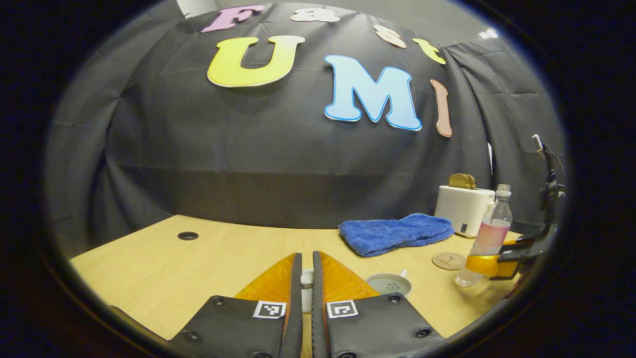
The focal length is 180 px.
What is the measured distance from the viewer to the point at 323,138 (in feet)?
1.717

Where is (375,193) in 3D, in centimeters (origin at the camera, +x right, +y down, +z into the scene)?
(19.4, 5.4, 56.8)

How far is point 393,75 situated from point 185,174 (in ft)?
2.896

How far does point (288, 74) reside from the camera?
1.619 feet

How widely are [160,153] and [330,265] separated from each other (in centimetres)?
63.5

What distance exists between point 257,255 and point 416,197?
1.938ft

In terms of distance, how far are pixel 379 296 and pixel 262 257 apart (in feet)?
1.063

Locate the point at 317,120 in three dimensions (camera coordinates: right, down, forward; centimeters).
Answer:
(0.0, -20.7, 51.8)

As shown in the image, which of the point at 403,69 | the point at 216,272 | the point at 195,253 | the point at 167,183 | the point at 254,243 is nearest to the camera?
the point at 216,272

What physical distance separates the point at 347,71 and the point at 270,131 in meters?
0.391

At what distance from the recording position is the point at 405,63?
0.572m

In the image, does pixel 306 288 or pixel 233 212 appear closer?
pixel 306 288

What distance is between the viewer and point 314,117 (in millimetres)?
516

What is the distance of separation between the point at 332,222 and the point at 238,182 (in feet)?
1.074

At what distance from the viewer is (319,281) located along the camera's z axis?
0.089 metres

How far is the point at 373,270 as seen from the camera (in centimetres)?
29.7

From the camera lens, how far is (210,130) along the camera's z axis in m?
0.448

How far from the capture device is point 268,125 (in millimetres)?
490

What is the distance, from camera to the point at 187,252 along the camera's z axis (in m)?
0.266

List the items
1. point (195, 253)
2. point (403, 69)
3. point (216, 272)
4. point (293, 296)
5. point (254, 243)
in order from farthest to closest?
1. point (403, 69)
2. point (254, 243)
3. point (195, 253)
4. point (216, 272)
5. point (293, 296)

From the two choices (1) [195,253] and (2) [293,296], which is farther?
(1) [195,253]

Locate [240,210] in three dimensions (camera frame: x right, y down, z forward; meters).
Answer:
(-0.237, 0.111, 0.497)

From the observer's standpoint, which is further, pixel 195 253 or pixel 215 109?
pixel 215 109
